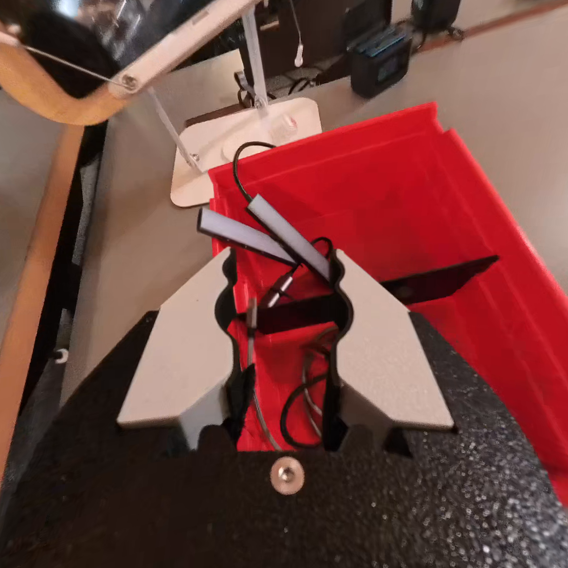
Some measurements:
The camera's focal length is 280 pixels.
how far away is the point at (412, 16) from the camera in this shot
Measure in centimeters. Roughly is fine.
~45 cm.
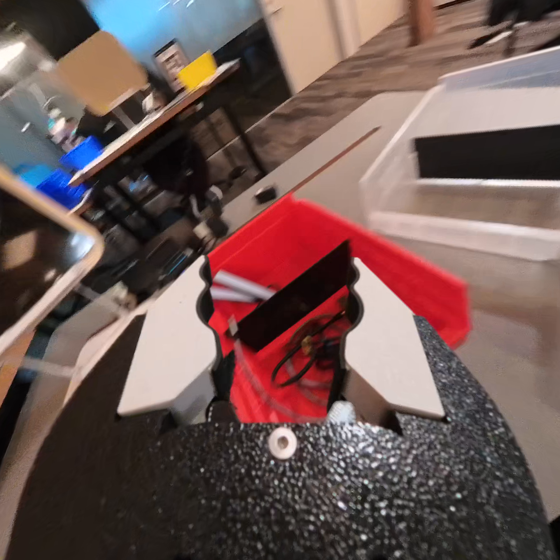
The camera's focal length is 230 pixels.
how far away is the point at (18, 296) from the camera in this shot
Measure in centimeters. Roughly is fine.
~37 cm.
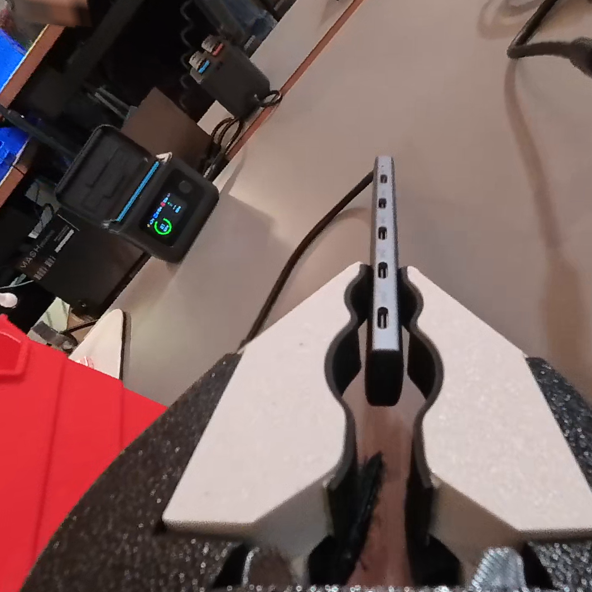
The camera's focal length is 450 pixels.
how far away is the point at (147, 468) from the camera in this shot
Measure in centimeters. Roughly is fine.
~8 cm.
